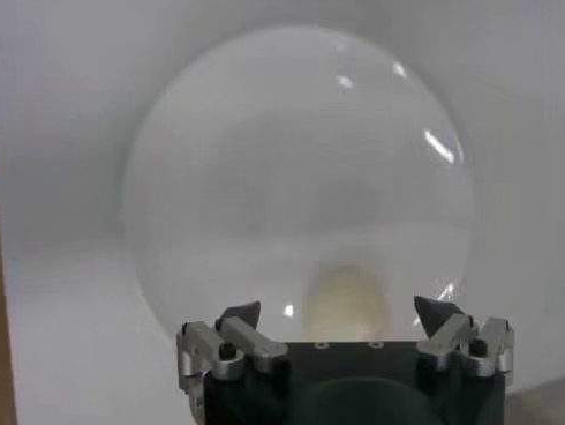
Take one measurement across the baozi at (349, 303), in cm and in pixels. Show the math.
Actual span ≈ 7.9 cm
Endpoints: (303, 303), (386, 303)
Span in pixels = 386 - 303 = 83 px
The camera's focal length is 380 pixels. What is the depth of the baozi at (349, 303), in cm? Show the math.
Depth = focal length × actual span / span in pixels = 380 × 7.9 / 83 = 36.2 cm
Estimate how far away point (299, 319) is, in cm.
33.8
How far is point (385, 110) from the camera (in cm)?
35.6
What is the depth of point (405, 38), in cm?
37.2
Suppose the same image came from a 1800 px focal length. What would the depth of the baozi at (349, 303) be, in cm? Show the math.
Depth = focal length × actual span / span in pixels = 1800 × 7.9 / 83 = 171.3 cm
